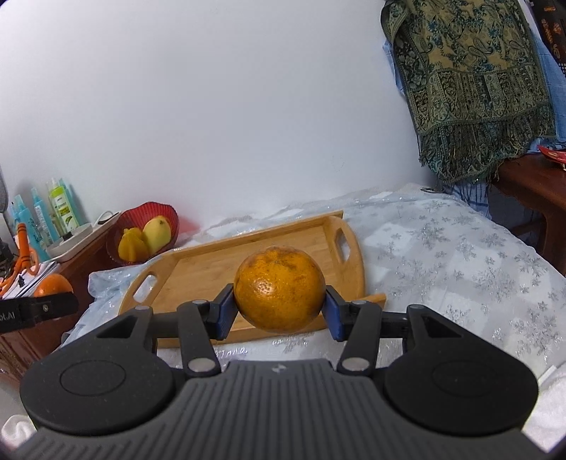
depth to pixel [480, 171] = 519 mm.
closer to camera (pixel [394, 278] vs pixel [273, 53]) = Pixel [394, 278].
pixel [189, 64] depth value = 595 mm.
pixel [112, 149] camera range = 688 mm.
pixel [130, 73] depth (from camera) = 593 mm.
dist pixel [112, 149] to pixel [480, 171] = 1059 mm.
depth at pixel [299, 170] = 715 mm.
